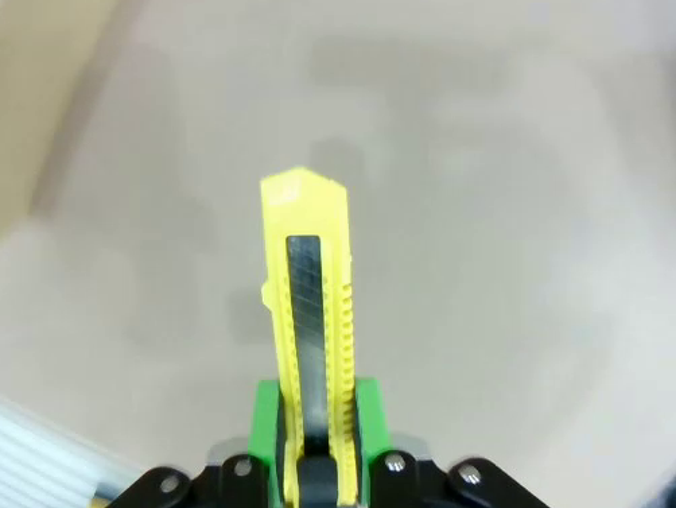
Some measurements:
What's the 3D distance pixel (x=617, y=252) to pixel (x=58, y=437), in inches?
Answer: About 13.2 inches.
Distance from pixel (x=621, y=223) to pixel (x=373, y=28), in inches?
Answer: About 6.1 inches.
Which one is closer to the lens, pixel (x=373, y=28) or pixel (x=148, y=402), in this image?
Answer: Pixel (x=373, y=28).
What depth does the camera see pixel (x=340, y=275) at, in inches?
Answer: About 4.8 inches.
Depth check: which is nearer the camera, pixel (x=617, y=252) or pixel (x=594, y=408)?
Answer: Pixel (x=617, y=252).
Find the distance between pixel (x=621, y=223) and the camera. I need it in inches.
Answer: About 8.7 inches.
